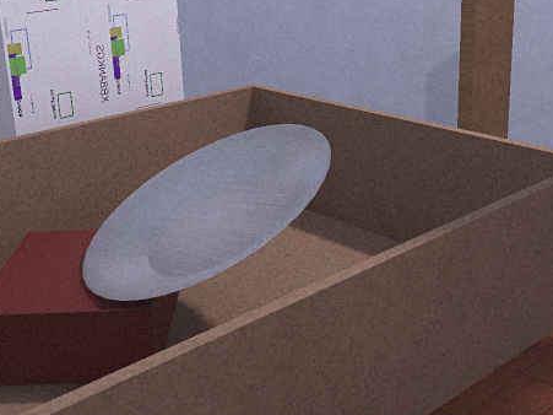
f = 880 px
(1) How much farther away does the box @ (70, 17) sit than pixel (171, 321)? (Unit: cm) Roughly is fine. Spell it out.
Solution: Sixteen centimetres.
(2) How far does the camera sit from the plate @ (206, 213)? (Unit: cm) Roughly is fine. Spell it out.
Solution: Sixty-six centimetres.
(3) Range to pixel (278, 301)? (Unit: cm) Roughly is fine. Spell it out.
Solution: Forty-five centimetres.
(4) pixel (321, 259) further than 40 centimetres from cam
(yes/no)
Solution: Yes.
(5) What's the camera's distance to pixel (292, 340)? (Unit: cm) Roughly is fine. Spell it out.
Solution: Forty-five centimetres.
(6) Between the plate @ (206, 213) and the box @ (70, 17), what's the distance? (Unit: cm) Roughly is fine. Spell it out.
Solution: Twenty-eight centimetres.
